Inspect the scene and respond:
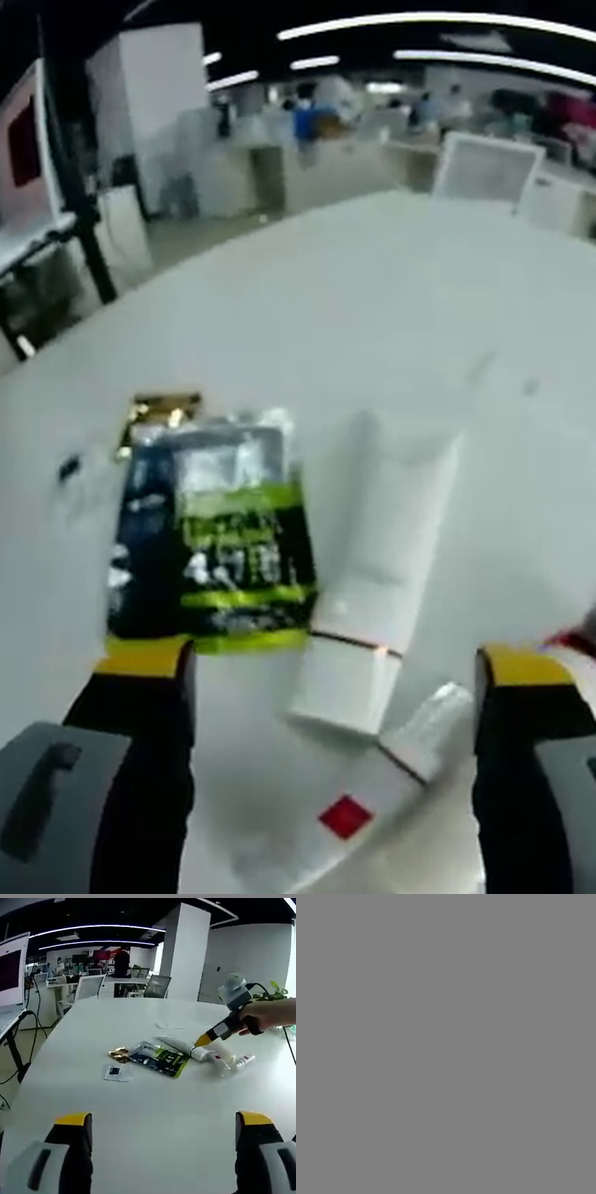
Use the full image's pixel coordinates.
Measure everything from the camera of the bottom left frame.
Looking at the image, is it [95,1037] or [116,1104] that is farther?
[95,1037]

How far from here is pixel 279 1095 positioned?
0.270m

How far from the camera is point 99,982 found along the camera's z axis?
171.2 centimetres

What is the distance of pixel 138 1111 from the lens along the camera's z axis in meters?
0.253

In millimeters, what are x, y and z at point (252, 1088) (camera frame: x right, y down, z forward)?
(268, 113, 305)

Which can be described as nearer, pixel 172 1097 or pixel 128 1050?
pixel 172 1097

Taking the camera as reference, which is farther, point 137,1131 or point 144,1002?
point 144,1002

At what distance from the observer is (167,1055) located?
419 millimetres

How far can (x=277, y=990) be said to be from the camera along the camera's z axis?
2.429 feet

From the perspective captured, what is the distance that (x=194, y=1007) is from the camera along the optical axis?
0.998 m

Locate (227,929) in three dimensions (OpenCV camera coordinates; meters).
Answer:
(1.894, -2.983, 2.469)

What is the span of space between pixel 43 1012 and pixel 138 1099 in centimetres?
261.9

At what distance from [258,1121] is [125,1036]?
0.470 metres

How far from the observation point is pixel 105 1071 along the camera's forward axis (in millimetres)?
347

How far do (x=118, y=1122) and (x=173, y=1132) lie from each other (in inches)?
3.76

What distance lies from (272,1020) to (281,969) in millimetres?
2666

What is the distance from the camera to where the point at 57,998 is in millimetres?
2201
